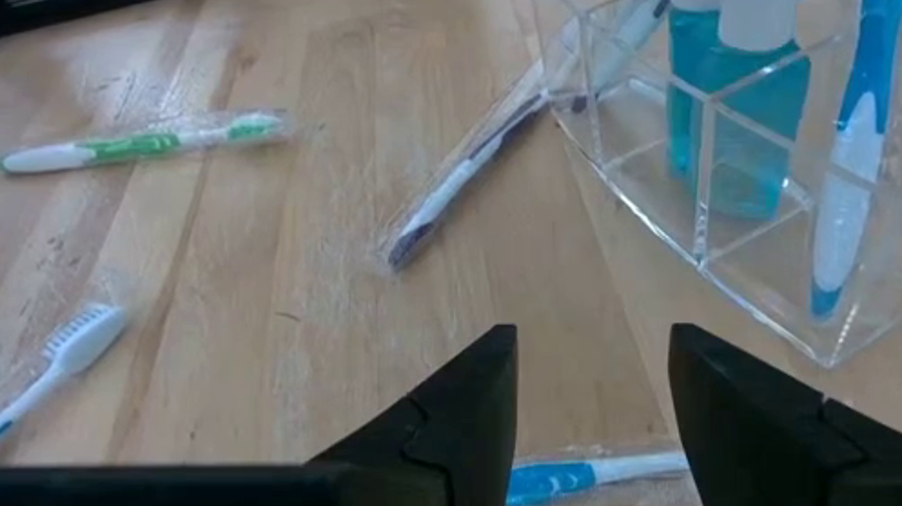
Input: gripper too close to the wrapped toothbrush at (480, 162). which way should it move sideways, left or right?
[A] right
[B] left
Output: [A]
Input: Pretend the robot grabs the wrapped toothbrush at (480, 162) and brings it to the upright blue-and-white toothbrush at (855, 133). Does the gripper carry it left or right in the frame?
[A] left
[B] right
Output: [B]
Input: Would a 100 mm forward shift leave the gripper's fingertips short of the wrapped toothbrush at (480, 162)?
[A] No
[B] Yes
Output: [B]
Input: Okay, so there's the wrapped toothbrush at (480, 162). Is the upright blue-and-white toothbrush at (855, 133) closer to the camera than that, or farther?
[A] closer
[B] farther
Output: [A]
